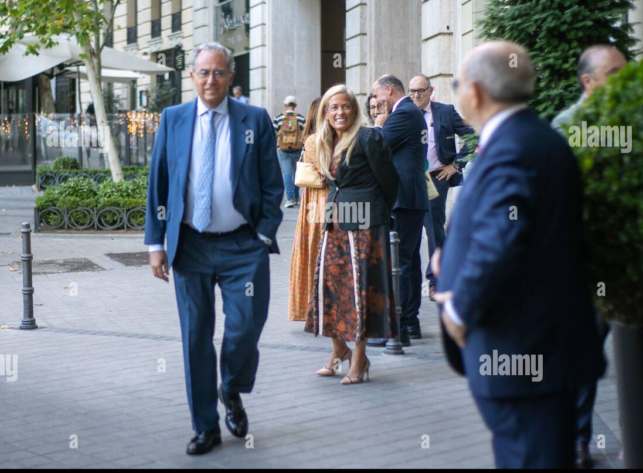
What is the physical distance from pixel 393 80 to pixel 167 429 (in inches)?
146

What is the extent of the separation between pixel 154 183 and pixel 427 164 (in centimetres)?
360

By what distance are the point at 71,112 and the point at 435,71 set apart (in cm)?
2554

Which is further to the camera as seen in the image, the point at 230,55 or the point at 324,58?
the point at 324,58

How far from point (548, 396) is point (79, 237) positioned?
1357cm

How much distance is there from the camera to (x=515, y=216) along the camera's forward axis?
316cm

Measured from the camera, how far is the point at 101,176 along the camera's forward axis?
2441 cm

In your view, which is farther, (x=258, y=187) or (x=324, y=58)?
(x=324, y=58)

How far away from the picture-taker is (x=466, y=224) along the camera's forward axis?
129 inches

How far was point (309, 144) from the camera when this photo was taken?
7603 mm

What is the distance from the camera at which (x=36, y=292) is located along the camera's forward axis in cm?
1110

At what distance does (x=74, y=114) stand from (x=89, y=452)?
76.0 feet

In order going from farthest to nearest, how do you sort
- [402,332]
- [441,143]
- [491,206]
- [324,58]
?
[324,58]
[441,143]
[402,332]
[491,206]

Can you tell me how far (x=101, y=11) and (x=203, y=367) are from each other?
1414 centimetres

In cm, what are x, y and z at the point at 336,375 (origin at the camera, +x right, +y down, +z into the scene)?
(11, 98, 719)

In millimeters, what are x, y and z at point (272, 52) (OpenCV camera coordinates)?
(-1225, -4638, 25903)

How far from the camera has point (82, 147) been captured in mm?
27100

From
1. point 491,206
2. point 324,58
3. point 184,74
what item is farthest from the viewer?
point 184,74

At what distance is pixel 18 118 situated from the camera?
27.2 m

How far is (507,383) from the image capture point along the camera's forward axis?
10.7 ft

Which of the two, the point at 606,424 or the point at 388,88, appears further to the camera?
the point at 388,88

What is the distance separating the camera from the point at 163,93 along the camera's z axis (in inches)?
1318

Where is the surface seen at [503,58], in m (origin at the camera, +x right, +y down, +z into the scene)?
(0.58, -0.57, 3.29)
